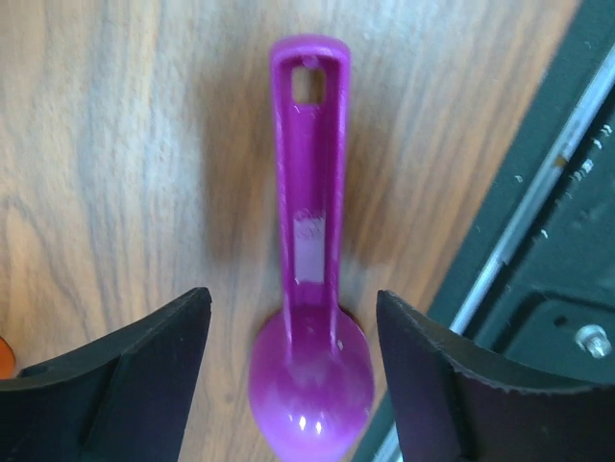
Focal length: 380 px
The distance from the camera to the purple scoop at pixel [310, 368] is 148 mm.
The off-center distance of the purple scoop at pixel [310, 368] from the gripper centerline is 7 mm right.
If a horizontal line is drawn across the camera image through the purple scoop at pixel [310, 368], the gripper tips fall above it.
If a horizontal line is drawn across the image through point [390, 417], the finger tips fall above it.
